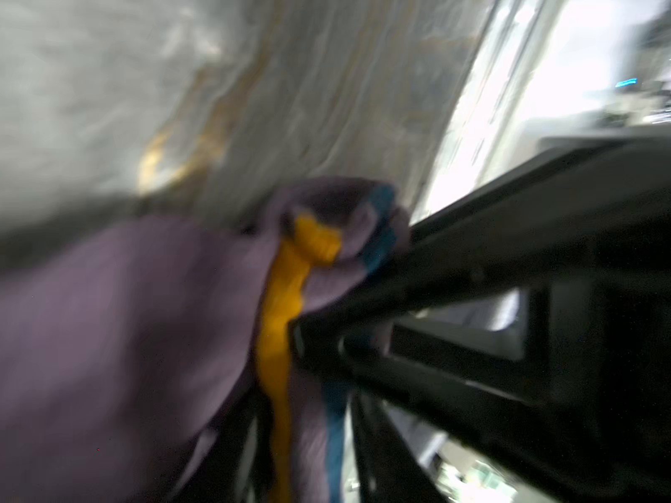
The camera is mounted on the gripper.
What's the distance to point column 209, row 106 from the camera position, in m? Depth: 0.05 m.
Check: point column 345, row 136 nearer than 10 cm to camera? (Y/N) Y
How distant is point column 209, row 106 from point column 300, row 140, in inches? Around 1 in.
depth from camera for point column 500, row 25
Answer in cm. The depth is 12 cm.
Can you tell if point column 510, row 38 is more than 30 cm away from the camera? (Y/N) N
